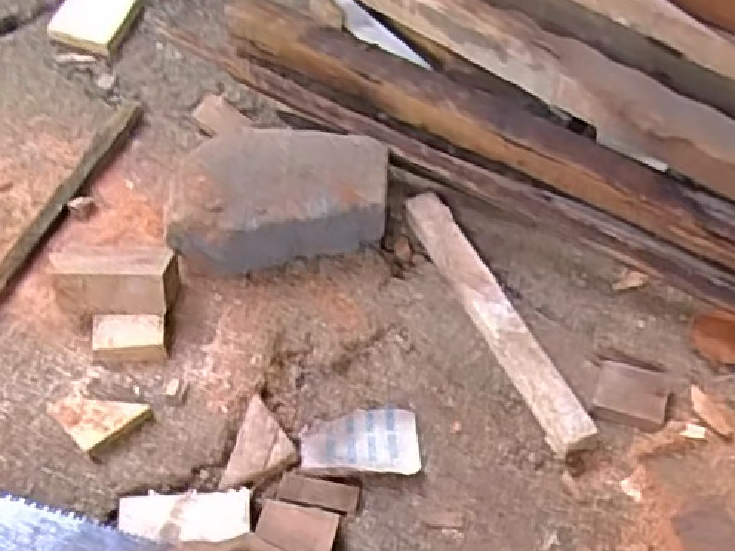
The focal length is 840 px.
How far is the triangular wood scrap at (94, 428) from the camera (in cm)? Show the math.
Edges: (78, 447), (148, 405)
Actual size ≈ 6.8 cm
Size in the image = √((148 - 78)² + (447 - 405)²) = 82 px
Depth = focal length × actual size / size in the image = 840 × 6.8 / 82 = 69.7 cm
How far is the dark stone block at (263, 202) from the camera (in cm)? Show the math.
Edges: (166, 199), (387, 199)
Actual size ≈ 20.9 cm
Size in the image = 387 - 166 = 221 px
Depth = focal length × actual size / size in the image = 840 × 20.9 / 221 = 79.4 cm
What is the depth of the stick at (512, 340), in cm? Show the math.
Edges: (418, 194), (581, 449)
Actual size ≈ 27.3 cm
Size in the image = √((581 - 418)² + (449 - 194)²) = 303 px
Depth = focal length × actual size / size in the image = 840 × 27.3 / 303 = 75.7 cm
